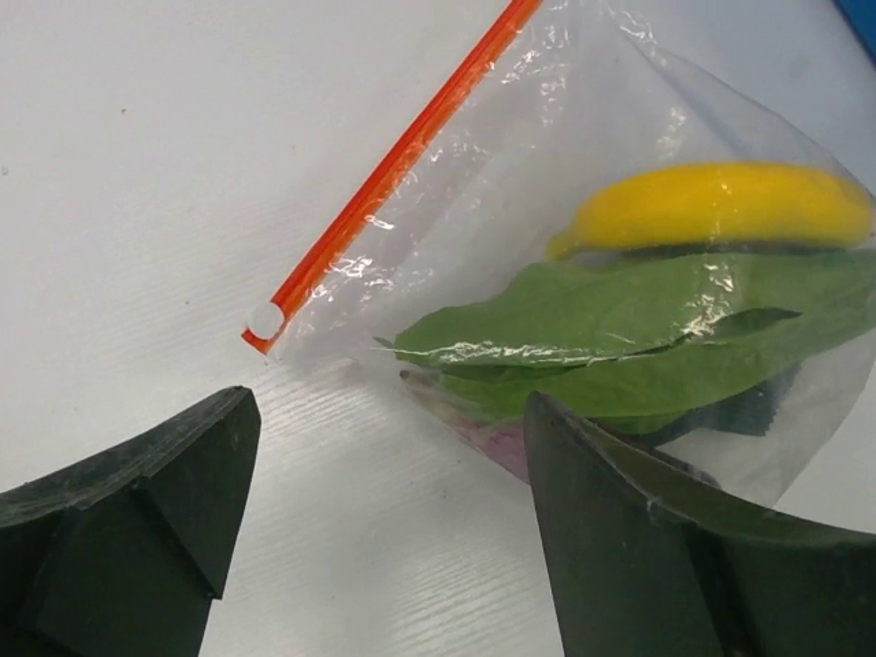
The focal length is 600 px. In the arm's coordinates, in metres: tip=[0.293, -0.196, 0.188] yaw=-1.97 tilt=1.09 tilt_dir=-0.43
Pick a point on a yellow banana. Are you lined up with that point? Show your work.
Yellow banana: at (723, 201)
Spot straight below the gripper: (385, 432)
Error right in the picture ≈ 0.145 m
Error up in the picture ≈ 0.096 m
Picture right, in the arm's axes = (cos(yaw), sin(yaw)) = (cos(-1.97), sin(-1.97)) = (-0.389, -0.921)
Picture up, in the arm's axes = (-sin(yaw), cos(yaw)) = (0.921, -0.389)
Move = error right * picture right + error up * picture up = 0.145 * (-0.389, -0.921) + 0.096 * (0.921, -0.389) = (0.032, -0.171) m
Target = tip + move = (0.293, -0.196) + (0.032, -0.171) = (0.325, -0.367) m
Length of the move = sqrt(0.032^2 + (-0.171)^2) = 0.174 m
Lined up (within 0.02 m)? 0.174 >= 0.02, so no
